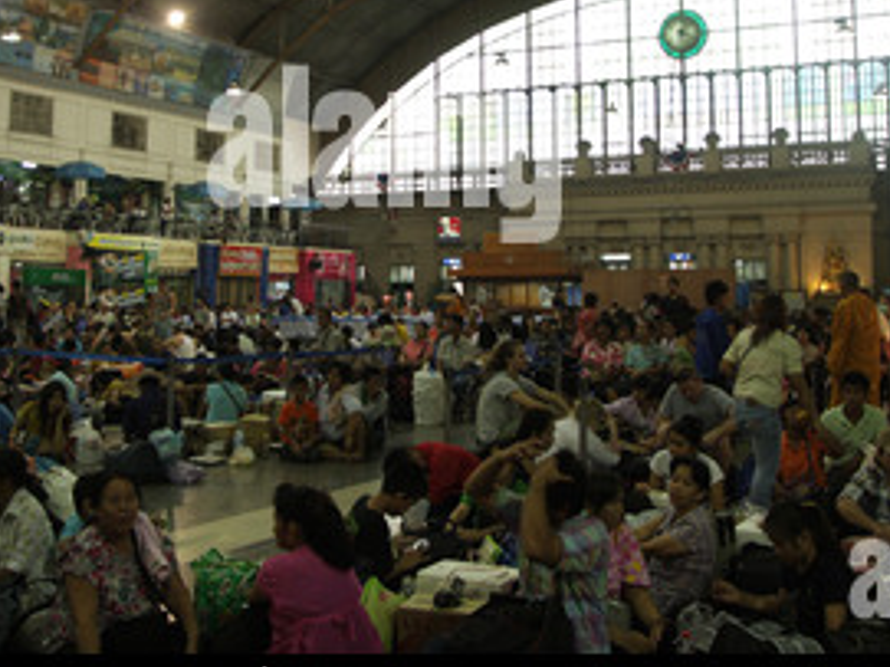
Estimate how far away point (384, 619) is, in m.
4.123
